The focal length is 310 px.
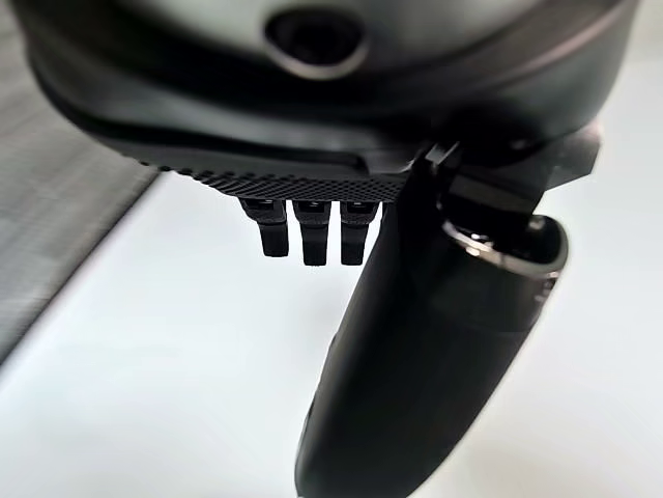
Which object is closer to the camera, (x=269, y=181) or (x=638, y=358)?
(x=269, y=181)

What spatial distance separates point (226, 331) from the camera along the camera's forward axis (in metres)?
0.502

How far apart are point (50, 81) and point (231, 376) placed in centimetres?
46.5

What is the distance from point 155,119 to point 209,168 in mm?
16

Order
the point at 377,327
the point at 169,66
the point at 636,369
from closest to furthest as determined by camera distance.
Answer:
the point at 169,66 < the point at 377,327 < the point at 636,369

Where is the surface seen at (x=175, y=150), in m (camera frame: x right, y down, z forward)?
(-0.033, -0.021, 0.061)

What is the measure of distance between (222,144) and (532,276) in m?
0.063

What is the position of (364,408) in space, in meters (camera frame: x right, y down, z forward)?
(0.004, 0.036, 0.076)

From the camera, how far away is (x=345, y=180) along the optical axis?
0.081 metres

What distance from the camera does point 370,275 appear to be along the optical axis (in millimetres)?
74

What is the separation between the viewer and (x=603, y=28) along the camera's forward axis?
4.0cm

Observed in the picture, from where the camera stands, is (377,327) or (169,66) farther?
(377,327)

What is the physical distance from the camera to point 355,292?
0.080m

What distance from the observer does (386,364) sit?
0.071 meters

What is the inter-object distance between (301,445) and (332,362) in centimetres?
3.1

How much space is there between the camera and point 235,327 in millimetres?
502

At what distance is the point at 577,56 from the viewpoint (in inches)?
1.72

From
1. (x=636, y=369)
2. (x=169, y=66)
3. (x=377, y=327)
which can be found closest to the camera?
(x=169, y=66)

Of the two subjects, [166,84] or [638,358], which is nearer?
[166,84]

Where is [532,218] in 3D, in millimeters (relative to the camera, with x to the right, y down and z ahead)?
(37, -8, 62)

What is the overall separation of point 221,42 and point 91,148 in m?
1.097

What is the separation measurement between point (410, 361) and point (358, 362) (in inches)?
0.53

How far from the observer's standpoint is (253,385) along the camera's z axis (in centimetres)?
43.8
